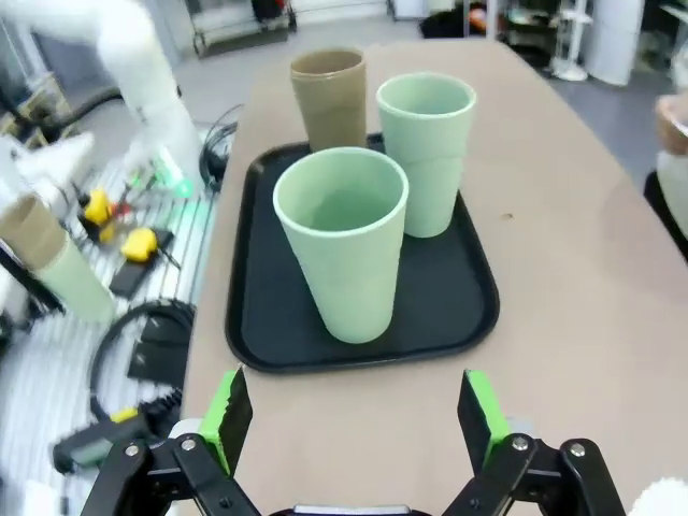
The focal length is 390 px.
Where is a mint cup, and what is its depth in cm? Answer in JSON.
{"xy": [340, 198], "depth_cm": 29.5}
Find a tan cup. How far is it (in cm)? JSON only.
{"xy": [328, 77], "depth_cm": 35.4}
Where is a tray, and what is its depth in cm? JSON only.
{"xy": [447, 298], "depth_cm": 36.6}
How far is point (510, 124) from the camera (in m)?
0.543
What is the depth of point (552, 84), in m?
2.262
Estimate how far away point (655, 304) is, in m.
0.335
